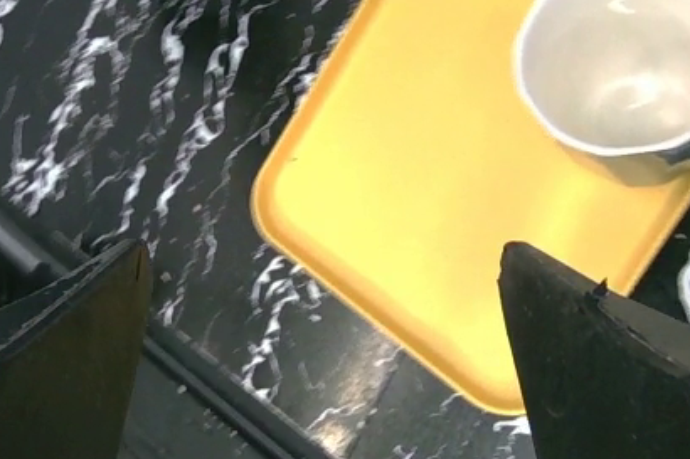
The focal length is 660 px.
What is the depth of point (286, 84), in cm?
45.0
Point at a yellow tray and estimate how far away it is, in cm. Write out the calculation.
Position in the image: (413, 163)
Opposite edges: (348, 26), (661, 242)
Span in the image = sqrt((661 - 348)^2 + (242 - 26)^2) = 380 px
True span: about 22.1 cm
Depth = focal length * true span / span in the image = 660 * 22.1 / 380 = 38.4 cm
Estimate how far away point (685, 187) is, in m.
0.324
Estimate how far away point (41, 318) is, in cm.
9.9
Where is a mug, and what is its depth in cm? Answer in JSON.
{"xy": [645, 46], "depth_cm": 29.3}
